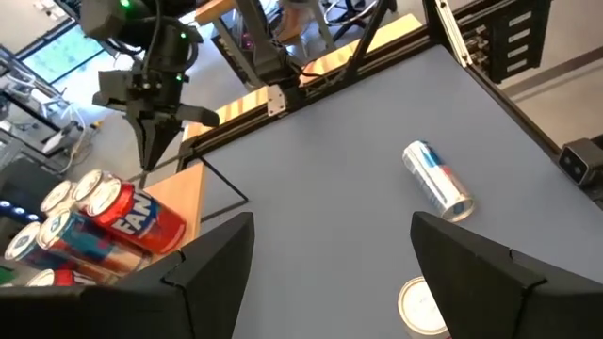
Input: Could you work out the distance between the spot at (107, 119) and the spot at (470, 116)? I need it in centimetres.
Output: roughly 487.4 cm
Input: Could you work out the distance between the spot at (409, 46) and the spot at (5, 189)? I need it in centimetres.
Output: roughly 379.5 cm
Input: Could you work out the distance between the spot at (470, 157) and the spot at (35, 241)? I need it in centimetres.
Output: roughly 64.3 cm
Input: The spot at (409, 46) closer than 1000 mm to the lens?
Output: yes
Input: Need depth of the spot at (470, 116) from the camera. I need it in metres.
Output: The spot at (470, 116) sits about 0.554 m away.
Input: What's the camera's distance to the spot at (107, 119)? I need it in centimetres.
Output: Close to 427.1 cm.
